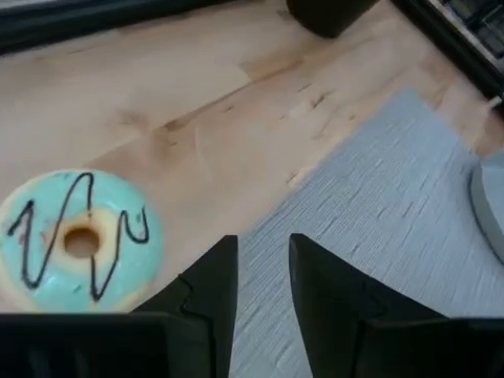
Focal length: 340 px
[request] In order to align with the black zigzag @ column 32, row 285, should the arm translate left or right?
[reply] Should be left.
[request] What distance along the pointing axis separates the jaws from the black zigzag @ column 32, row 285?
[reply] 2.9 cm more.
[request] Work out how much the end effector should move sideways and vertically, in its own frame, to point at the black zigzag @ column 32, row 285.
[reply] It's 10.0 cm left and 3.4 cm down.
